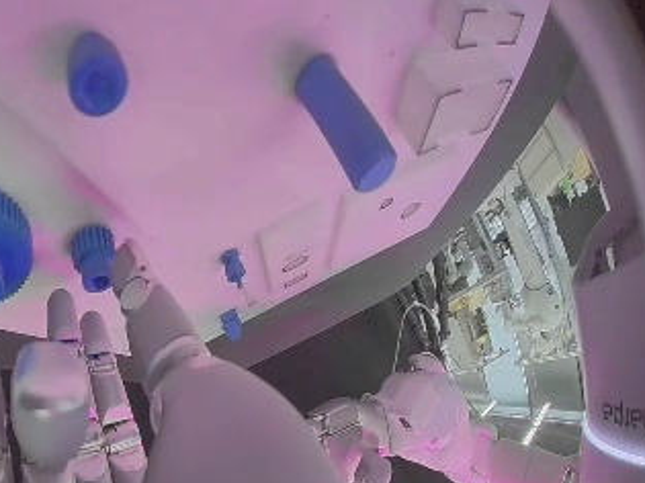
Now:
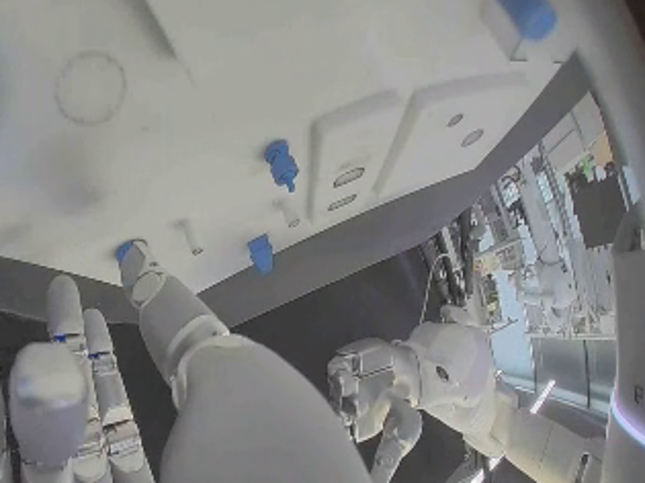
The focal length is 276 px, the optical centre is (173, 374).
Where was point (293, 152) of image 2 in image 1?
[243, 255]
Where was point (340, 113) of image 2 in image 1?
[277, 224]
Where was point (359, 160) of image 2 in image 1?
[301, 251]
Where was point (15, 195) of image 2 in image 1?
[40, 298]
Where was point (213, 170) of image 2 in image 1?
[182, 275]
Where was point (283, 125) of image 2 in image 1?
[232, 240]
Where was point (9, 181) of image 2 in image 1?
[37, 290]
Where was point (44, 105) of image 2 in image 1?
[64, 248]
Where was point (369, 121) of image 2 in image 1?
[302, 226]
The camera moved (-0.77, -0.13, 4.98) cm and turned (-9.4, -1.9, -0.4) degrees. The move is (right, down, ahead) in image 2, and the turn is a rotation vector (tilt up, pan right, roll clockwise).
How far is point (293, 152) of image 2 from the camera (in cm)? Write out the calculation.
Match in image 1: (243, 255)
Lens distortion: too large to triangulate
Depth ≈ 12.6 cm
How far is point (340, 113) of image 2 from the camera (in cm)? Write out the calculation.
Match in image 1: (277, 224)
Lens distortion: too large to triangulate
Depth ≈ 9.8 cm
